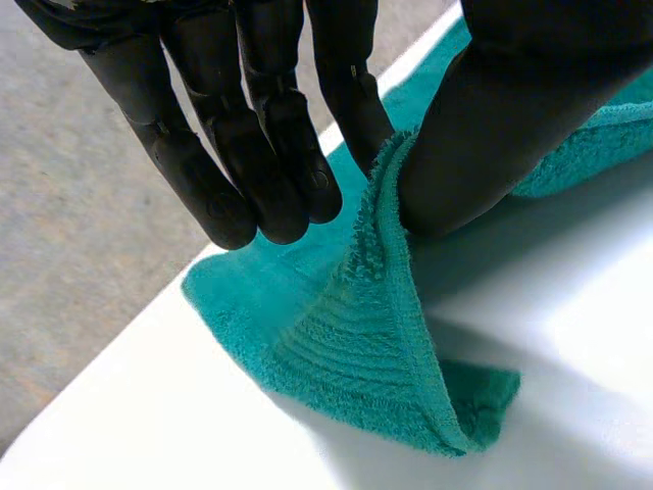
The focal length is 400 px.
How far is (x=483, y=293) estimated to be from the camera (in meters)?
0.181

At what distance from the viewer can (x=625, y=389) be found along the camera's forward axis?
12.3 cm

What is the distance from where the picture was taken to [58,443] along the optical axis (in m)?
0.407

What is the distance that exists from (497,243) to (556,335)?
0.061 m

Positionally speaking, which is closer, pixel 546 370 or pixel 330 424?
pixel 546 370

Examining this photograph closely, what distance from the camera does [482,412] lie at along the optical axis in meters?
0.141

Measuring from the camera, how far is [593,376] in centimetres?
13.0

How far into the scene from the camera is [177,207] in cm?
55.8

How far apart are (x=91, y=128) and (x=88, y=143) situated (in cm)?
1.9

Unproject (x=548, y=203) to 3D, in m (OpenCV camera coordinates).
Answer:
(0.109, -0.022, 0.196)

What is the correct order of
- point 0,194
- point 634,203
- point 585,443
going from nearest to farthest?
point 585,443 < point 634,203 < point 0,194

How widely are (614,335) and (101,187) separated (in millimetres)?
554

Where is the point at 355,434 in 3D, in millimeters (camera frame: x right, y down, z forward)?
(12, 80, 171)

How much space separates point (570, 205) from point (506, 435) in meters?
0.113

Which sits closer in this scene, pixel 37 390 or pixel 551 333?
pixel 551 333

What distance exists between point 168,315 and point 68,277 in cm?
16.9

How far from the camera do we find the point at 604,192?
0.182 meters

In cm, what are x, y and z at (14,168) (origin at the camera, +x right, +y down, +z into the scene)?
(-37.3, -9.5, 47.3)

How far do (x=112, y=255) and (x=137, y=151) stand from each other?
0.467 feet

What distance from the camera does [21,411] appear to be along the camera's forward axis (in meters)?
0.524

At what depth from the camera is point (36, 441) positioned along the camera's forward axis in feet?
1.502

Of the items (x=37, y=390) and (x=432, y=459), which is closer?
(x=432, y=459)

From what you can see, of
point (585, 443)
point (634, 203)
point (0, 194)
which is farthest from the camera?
point (0, 194)
